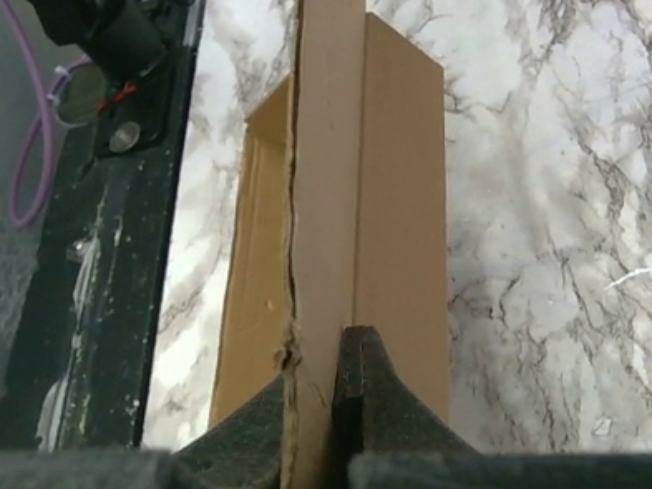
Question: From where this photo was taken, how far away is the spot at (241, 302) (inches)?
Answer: The spot at (241, 302) sits about 11.4 inches away.

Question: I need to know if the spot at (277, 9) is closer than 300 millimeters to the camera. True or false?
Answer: false

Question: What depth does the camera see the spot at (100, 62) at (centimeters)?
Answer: Looks like 56.7 centimeters.

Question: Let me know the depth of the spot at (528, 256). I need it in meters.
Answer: Its depth is about 0.361 meters.

